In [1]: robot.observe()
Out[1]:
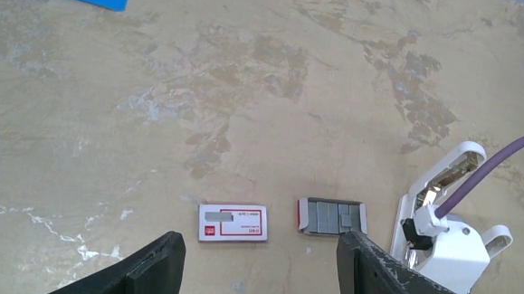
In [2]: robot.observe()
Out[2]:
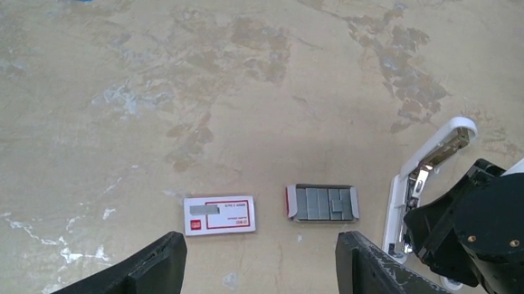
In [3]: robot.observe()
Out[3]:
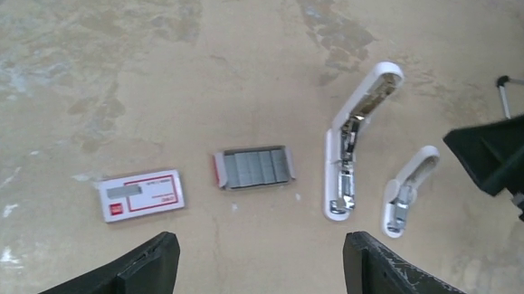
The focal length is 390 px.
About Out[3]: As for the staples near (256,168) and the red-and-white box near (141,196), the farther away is the staples.
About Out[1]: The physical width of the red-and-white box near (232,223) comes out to 0.037 m.
